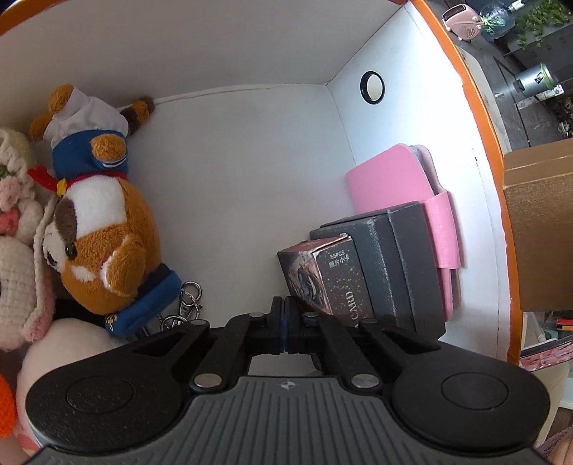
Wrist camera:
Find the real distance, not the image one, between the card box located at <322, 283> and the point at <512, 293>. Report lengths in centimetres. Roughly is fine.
The distance is about 9 centimeters.
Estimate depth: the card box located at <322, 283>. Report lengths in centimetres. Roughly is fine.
It's 11 centimeters away.
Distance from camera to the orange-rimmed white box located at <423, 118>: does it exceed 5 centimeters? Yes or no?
Yes.
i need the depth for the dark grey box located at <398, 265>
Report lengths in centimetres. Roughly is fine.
I'd say 11 centimeters.
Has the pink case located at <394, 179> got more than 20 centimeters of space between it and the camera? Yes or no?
No.
